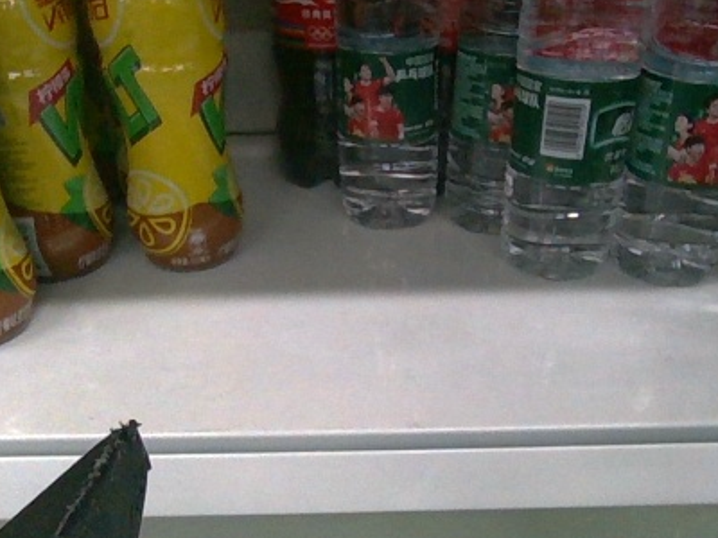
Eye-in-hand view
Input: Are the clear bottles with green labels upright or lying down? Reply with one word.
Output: Upright
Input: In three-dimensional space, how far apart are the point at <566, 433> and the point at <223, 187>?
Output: I get 0.232 meters.
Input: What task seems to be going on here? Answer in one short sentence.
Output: The gripper seems to be picking or stocking drinks on a shelf.
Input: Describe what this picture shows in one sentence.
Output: A white shelf holds yellow-labelled drinks on the left, clear bottles with green labels on the right and a dark bottle with a red label behind them, with a dark gripper tip at the lower left.
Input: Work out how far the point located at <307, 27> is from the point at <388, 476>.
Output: About 0.298 meters.
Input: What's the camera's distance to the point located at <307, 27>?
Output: Close to 0.470 meters.
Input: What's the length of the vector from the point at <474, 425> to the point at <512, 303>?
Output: Close to 0.105 meters.
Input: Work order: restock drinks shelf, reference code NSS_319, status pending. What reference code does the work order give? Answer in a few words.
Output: NSS_319
